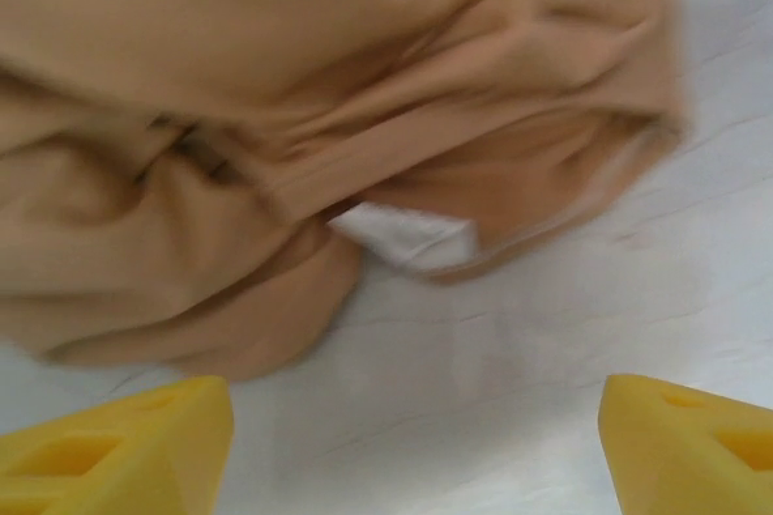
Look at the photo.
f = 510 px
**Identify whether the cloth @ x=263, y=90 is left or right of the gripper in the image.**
left

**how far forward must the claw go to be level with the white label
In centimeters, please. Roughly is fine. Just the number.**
6

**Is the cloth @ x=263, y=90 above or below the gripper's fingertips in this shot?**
above

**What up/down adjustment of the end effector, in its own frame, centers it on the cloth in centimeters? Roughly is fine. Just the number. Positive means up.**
4

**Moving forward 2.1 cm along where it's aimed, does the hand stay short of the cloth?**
yep

